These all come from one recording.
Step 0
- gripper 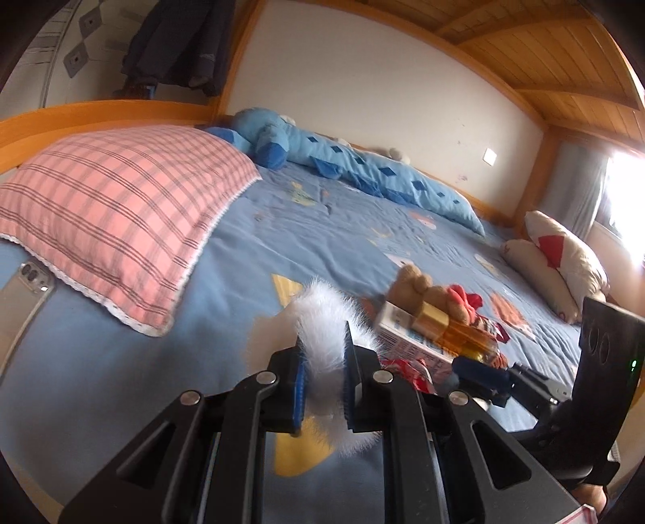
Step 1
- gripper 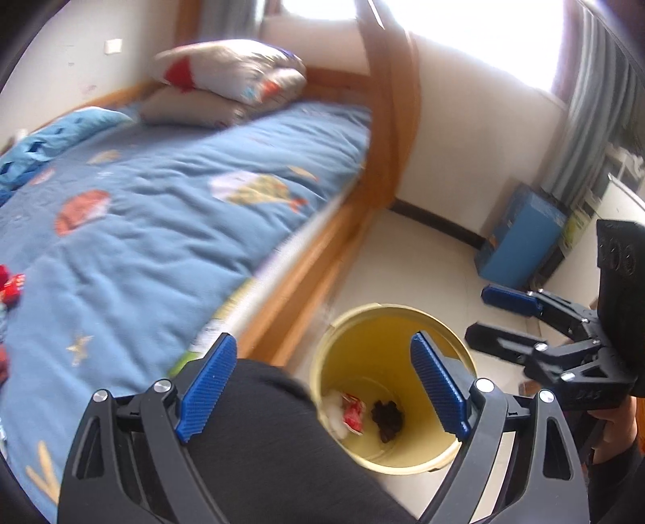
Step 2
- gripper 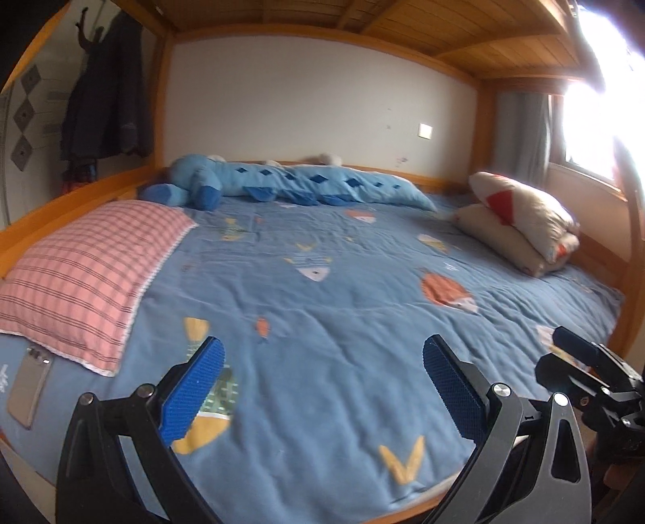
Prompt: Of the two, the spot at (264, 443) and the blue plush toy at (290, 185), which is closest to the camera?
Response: spot at (264, 443)

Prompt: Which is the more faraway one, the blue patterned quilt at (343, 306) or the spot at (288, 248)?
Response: spot at (288, 248)

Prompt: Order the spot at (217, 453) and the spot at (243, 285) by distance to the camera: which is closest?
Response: spot at (217, 453)

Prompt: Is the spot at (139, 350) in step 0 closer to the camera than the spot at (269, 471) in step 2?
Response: yes

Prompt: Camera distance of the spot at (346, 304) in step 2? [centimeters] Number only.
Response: 47

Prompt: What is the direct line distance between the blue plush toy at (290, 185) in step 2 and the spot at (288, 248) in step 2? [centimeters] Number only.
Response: 53

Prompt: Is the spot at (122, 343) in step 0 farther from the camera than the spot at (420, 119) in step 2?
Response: no

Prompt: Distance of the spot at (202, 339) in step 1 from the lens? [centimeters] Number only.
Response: 22

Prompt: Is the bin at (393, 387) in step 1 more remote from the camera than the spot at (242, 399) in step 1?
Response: yes

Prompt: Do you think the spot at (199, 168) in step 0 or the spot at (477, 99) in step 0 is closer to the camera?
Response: spot at (199, 168) in step 0

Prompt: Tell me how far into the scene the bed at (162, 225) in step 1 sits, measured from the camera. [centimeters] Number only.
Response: 27

